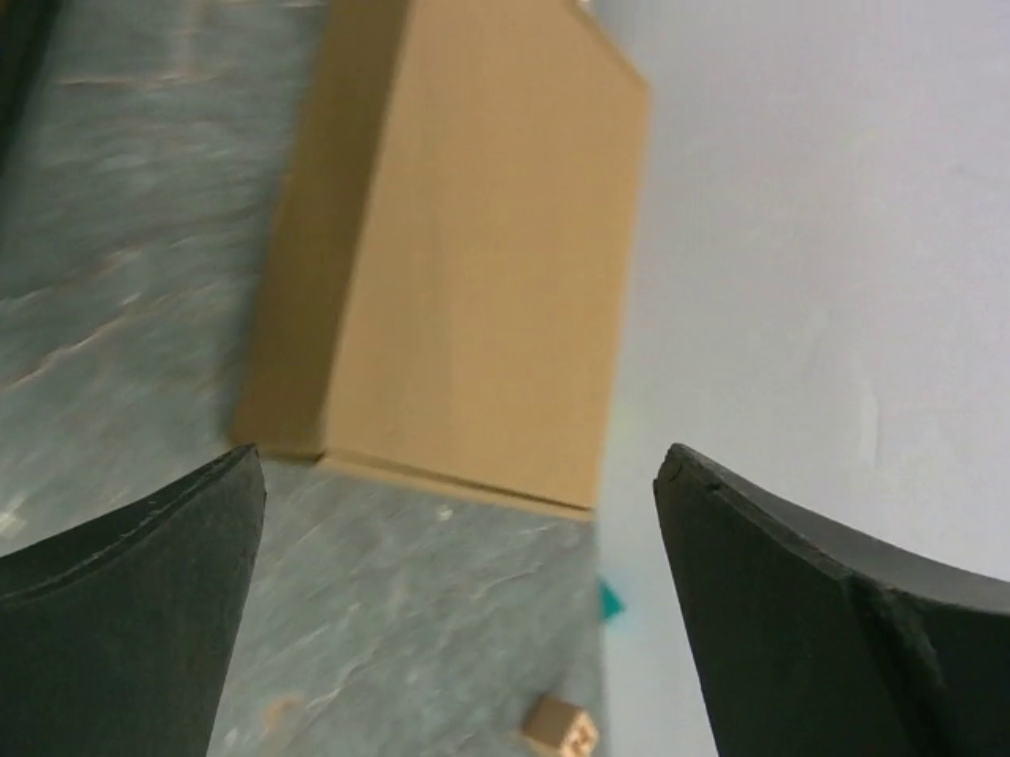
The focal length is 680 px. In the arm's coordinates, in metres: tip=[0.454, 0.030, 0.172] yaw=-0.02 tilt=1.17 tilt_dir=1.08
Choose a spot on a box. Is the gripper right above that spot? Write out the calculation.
Box: at (439, 292)
Where the gripper would land: (159, 446)
Offset right in the image ≈ 0.084 m
Offset up in the image ≈ 0.063 m
Image right, in the arm's axes = (cos(yaw), sin(yaw)) = (cos(-0.02), sin(-0.02)) = (1.000, -0.020)
Image up, in the arm's axes = (-sin(yaw), cos(yaw)) = (0.020, 1.000)
Move = offset right · image right + offset up · image up = 0.084 · (1.000, -0.020) + 0.063 · (0.020, 1.000) = (0.085, 0.061) m
Goal = tip + move = (0.454, 0.030) + (0.085, 0.061) = (0.539, 0.091) m
Length of the move = √(0.085² + 0.061²) = 0.105 m
Lined up (within 0.02 m)? 0.105 ≥ 0.02, so no
